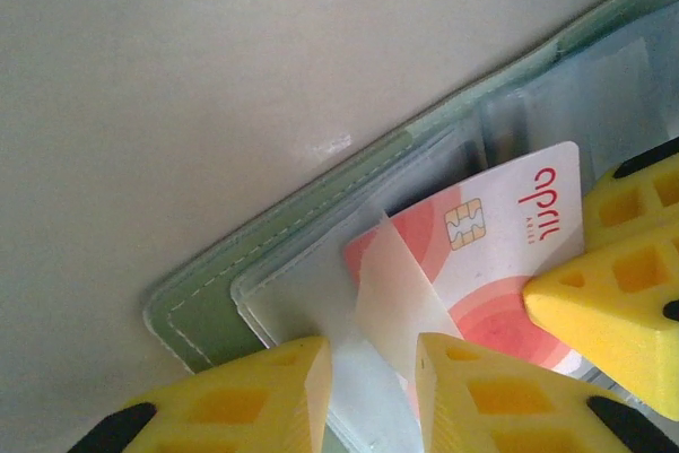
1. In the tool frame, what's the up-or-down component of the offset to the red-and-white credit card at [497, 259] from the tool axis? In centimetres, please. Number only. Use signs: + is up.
1.1
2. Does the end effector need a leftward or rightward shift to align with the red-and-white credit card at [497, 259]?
right
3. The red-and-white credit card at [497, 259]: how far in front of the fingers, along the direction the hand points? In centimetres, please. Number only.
1.9
